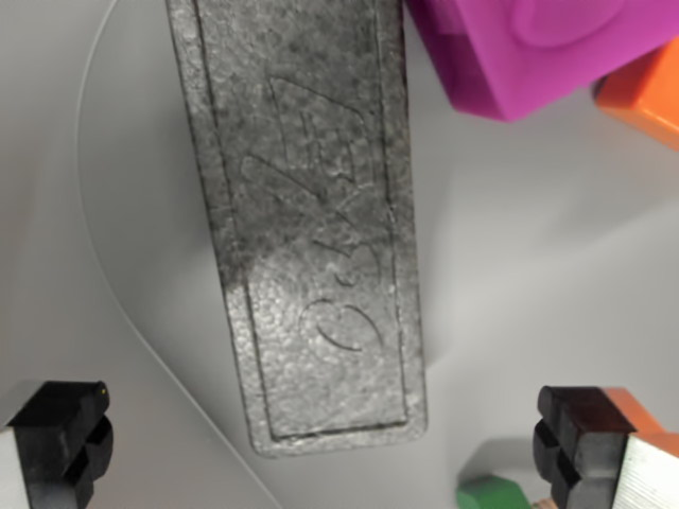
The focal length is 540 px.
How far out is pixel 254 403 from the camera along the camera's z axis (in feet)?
0.484

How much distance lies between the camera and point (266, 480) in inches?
6.98

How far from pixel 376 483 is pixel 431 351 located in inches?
2.03

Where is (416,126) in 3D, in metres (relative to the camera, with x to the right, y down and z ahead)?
(0.020, -0.037, 0.152)

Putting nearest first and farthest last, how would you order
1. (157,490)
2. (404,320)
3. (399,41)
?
1. (399,41)
2. (404,320)
3. (157,490)

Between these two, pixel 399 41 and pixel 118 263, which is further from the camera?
pixel 118 263

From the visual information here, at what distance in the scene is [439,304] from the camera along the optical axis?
0.169m

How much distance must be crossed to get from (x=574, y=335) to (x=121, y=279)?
0.138m

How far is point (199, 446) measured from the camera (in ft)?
0.538

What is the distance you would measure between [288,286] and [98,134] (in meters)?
0.062

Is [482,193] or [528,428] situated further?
[528,428]

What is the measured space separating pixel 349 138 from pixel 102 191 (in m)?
0.068

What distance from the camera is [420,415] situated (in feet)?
0.498

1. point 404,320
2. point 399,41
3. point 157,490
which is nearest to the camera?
point 399,41

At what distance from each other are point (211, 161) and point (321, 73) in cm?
3.3

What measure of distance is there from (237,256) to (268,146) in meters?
0.029

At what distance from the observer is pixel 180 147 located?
14.1 centimetres

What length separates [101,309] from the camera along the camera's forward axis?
0.150 metres

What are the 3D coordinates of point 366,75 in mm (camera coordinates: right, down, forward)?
(4, -41, 123)

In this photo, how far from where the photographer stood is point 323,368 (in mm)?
147

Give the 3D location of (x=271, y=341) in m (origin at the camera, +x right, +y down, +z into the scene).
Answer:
(-0.020, 0.023, 0.144)

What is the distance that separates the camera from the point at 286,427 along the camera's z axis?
15.1 centimetres

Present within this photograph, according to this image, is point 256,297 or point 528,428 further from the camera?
point 528,428
